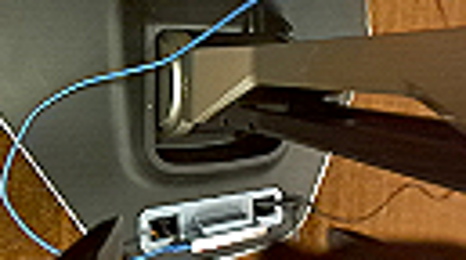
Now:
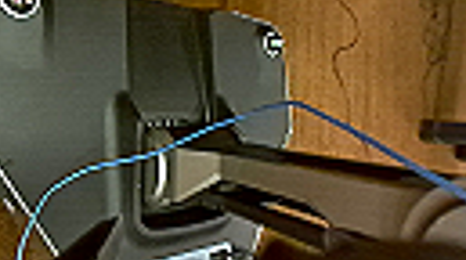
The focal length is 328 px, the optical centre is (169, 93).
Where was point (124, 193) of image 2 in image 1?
[133, 116]
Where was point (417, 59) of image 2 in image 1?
out of view
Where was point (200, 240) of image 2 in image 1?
[241, 181]
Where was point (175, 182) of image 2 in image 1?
[192, 94]
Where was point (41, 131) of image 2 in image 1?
[24, 36]
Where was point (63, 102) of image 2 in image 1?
[50, 0]
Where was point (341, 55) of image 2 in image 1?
out of view
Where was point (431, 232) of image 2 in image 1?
out of view
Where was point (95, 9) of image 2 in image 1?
out of view
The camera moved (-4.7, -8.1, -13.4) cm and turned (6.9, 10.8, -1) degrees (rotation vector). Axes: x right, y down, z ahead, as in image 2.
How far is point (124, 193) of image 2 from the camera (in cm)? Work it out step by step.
Match in image 1: (133, 116)
Lens distortion: small
With the camera's turn undone = (133, 116) rotated by (-6.9, -10.8, 1) degrees = (66, 157)
Shift in x = 66 - 124 = -58 px
Pixels from centre = 66 - 169 = -103 px
Depth = (focal length * move right - pixels from centre * move ahead) / shift = (328 * (-4.7) - (-103) * (-13.4)) / (-58) = (-1541.6 - 1380.2) / (-58) = -2921.8 / (-58) = 50.4 cm
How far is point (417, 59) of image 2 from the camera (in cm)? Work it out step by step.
Match in image 1: out of view, so can't triangulate
Depth by eye ≈ 182.8 cm
